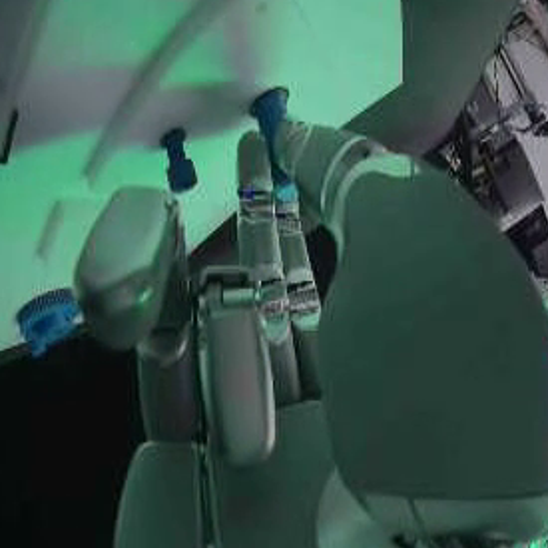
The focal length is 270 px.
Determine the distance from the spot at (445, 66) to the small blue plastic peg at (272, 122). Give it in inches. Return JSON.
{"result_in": 8.2}
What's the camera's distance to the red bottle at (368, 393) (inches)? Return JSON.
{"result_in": null}
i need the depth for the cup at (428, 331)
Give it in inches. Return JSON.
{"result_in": null}
